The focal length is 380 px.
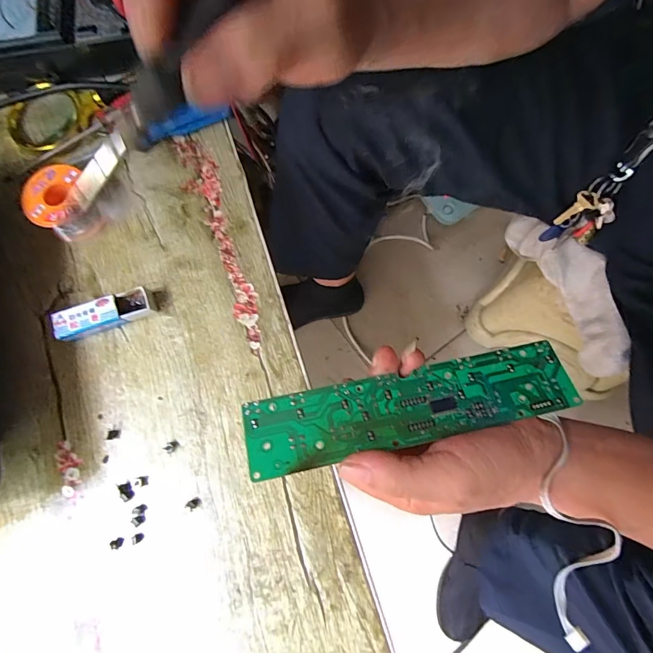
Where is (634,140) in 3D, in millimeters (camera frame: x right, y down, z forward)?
(297, -179, 367)

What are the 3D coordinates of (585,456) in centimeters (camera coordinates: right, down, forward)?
(15.4, 7.8, 22.6)

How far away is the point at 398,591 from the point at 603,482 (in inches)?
27.64

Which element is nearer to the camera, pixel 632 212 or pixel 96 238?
pixel 96 238

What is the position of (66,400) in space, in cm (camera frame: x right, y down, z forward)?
(-20.4, 5.8, 29.8)

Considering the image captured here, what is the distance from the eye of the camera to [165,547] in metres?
0.272

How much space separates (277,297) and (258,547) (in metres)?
0.186

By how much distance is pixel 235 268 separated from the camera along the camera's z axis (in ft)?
1.037

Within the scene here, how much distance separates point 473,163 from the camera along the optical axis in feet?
1.217

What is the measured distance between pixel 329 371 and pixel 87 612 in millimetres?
544

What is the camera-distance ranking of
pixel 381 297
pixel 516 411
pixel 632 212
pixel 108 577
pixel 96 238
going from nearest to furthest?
pixel 516 411, pixel 108 577, pixel 96 238, pixel 632 212, pixel 381 297

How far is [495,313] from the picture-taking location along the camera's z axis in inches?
27.79

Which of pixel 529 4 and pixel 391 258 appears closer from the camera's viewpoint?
pixel 529 4

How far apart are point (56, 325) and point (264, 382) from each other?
0.163 metres

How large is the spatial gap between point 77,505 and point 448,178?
1.396 feet

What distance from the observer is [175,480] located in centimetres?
28.2

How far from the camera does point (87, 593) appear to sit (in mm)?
269

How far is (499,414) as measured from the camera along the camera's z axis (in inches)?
9.28

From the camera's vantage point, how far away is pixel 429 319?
0.795m

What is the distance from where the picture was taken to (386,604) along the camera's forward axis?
0.754m

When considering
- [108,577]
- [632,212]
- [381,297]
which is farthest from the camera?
[381,297]

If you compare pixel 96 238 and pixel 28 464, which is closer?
pixel 28 464

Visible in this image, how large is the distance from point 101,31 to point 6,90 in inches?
4.39
